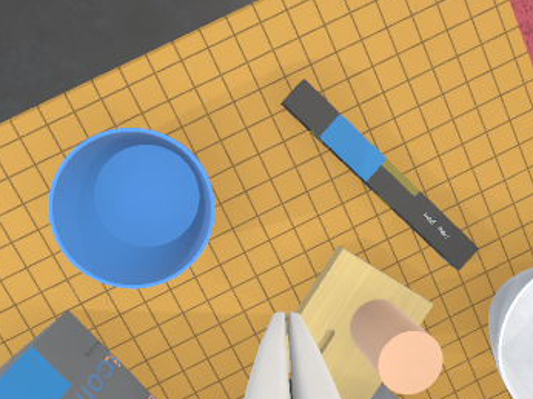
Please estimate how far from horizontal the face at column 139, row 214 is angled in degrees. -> 0
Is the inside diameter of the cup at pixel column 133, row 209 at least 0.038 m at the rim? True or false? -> True.
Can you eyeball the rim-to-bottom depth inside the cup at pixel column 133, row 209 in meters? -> 0.043
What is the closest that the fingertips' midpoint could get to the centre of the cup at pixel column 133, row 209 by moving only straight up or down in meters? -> 0.059
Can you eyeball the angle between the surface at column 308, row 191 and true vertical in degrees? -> 90
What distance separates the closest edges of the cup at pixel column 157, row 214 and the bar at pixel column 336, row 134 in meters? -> 0.054
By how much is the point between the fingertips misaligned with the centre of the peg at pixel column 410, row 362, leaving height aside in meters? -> 0.086
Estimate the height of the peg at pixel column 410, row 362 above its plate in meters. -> 0.040
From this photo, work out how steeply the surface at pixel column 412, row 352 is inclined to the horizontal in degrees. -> 0
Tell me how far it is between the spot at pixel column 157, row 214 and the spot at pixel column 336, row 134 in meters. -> 0.102
